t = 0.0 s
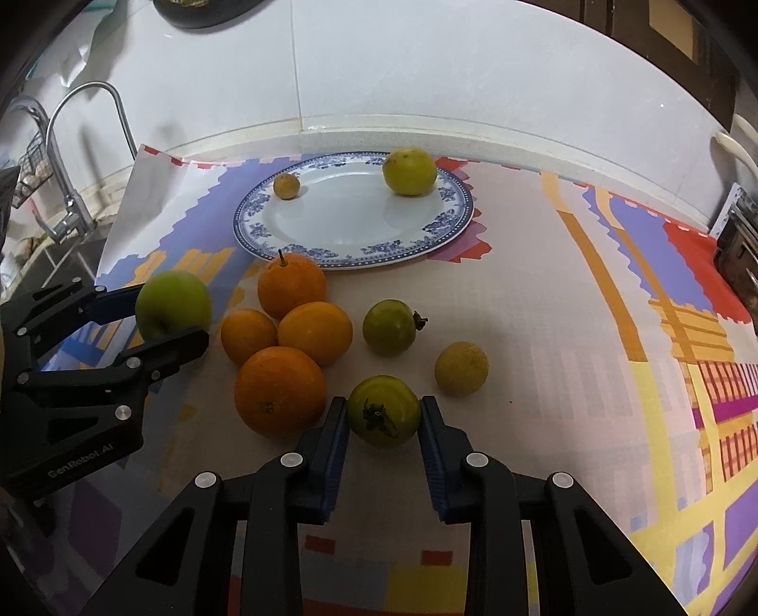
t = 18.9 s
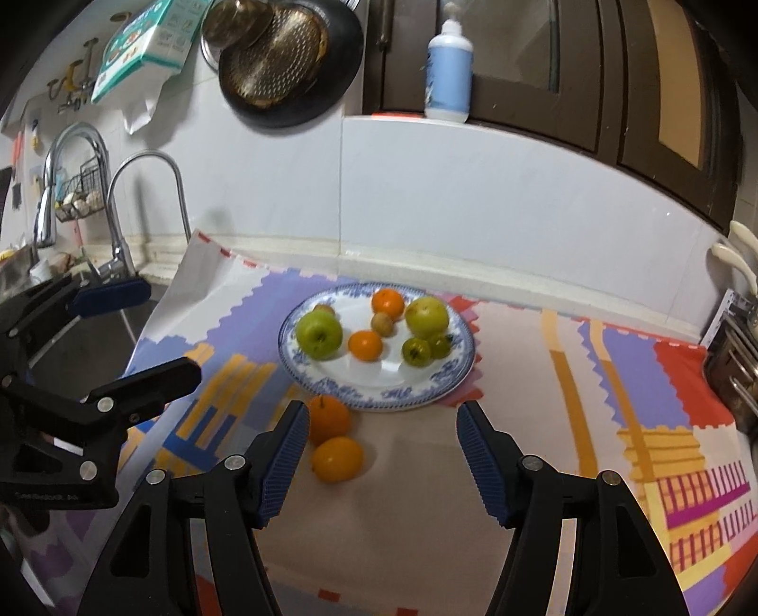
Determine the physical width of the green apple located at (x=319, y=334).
Approximately 0.050 meters

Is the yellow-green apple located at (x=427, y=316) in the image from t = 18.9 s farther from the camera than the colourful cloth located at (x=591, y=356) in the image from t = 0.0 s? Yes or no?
Yes

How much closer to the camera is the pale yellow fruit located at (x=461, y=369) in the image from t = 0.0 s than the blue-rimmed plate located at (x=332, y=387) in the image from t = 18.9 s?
0.128 meters

